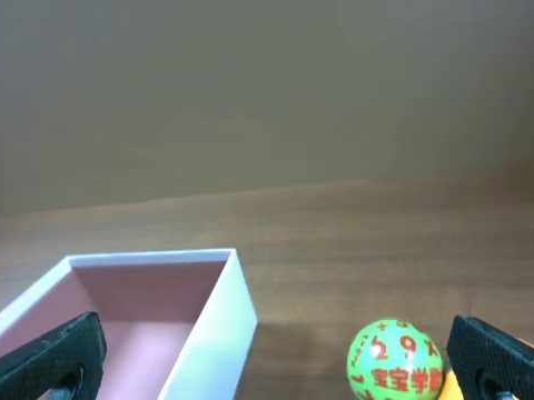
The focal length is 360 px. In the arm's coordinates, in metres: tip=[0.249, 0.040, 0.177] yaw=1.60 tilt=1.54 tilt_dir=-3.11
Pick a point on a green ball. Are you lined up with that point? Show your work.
Green ball: at (394, 361)
Spot straight below the gripper: below the image
Offset right in the image ≈ 0.045 m
Offset up in the image ≈ 0.088 m
Image right, in the arm's axes = (cos(yaw), sin(yaw)) = (cos(1.60), sin(1.60)) = (-0.029, 1.000)
Image up, in the arm's axes = (-sin(yaw), cos(yaw)) = (-1.000, -0.029)
Move = offset right × image right + offset up × image up = 0.045 × (-0.029, 1.000) + 0.088 × (-1.000, -0.029) = (-0.089, 0.042) m
Target = tip + move = (0.249, 0.040) + (-0.089, 0.042) = (0.160, 0.082) m
Length of the move = √((-0.089)² + 0.042²) = 0.098 m
Lined up (within 0.02 m)? 0.098 ≥ 0.02, so no
